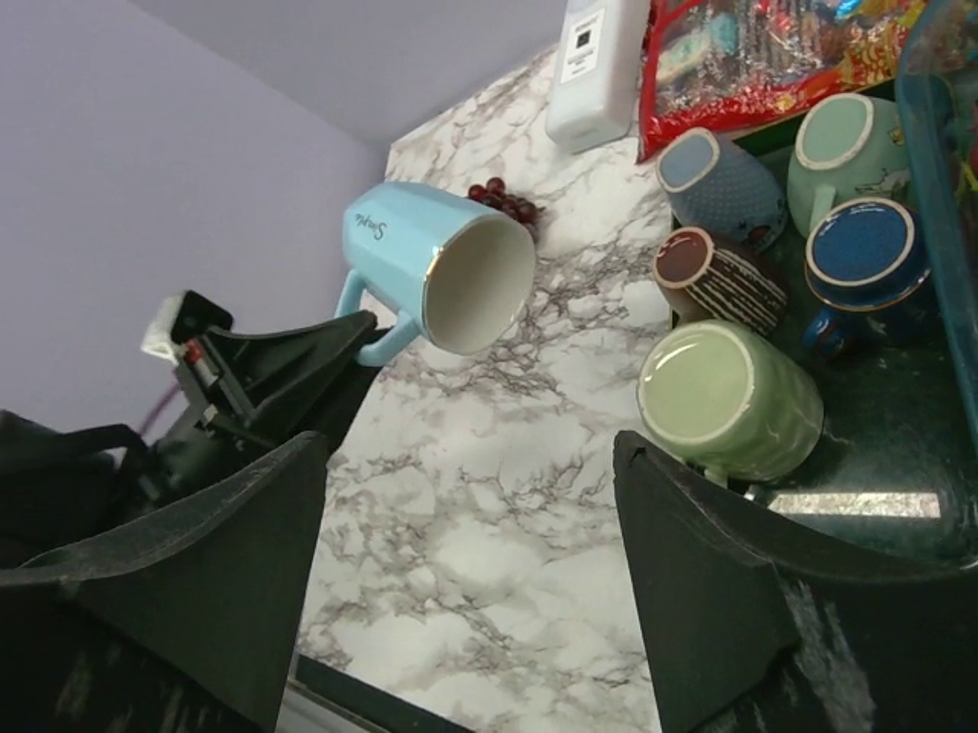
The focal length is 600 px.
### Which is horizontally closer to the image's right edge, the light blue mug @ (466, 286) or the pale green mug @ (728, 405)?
the pale green mug

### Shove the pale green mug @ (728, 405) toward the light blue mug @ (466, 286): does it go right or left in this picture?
left

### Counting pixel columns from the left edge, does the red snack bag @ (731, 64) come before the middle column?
no

